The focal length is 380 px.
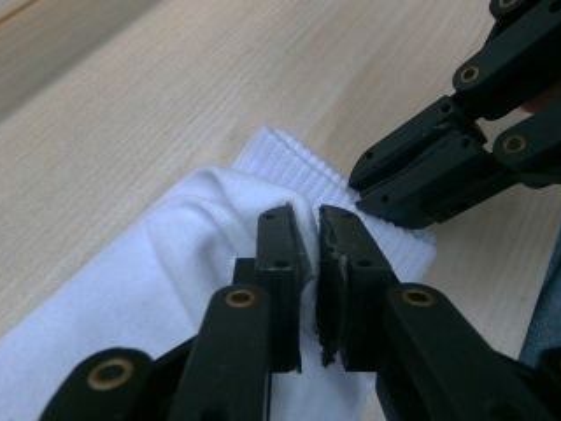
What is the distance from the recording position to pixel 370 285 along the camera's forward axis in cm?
6.5

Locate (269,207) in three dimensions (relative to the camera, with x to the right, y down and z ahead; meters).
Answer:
(-0.003, -0.001, 0.096)

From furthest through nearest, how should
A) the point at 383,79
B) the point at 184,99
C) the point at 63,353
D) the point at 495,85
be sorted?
the point at 383,79 → the point at 184,99 → the point at 495,85 → the point at 63,353

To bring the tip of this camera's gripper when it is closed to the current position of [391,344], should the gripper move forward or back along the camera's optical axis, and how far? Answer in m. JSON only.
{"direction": "back", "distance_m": 0.050}

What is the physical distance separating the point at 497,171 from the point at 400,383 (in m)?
0.069

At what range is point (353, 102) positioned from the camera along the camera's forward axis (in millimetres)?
162

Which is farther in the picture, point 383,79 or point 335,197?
point 383,79

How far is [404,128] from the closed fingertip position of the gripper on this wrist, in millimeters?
45

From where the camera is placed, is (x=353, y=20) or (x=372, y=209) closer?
(x=372, y=209)

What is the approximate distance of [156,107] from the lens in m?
0.139

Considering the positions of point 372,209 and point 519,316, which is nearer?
point 372,209

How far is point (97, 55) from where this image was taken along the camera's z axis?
141mm

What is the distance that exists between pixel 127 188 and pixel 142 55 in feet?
0.184

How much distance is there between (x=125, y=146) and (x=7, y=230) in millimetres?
44

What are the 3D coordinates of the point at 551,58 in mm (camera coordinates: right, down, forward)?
(72, -40, 101)

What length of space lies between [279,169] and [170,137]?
46mm

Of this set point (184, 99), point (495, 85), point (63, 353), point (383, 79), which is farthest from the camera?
point (383, 79)

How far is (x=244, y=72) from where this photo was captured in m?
0.154

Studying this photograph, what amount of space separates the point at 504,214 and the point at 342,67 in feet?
0.305

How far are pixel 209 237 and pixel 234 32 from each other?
0.109 metres

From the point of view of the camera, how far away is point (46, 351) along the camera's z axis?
0.080 metres

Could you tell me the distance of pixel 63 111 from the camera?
0.428 ft

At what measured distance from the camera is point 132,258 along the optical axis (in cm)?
8.9

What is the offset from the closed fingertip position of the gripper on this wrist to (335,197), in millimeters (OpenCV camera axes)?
(8, -11, 1)

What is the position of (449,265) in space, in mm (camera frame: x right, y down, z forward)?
(64, 21, 145)

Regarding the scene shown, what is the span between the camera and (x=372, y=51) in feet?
0.574

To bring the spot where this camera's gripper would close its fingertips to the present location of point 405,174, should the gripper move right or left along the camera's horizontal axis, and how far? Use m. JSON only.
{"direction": "right", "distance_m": 0.030}
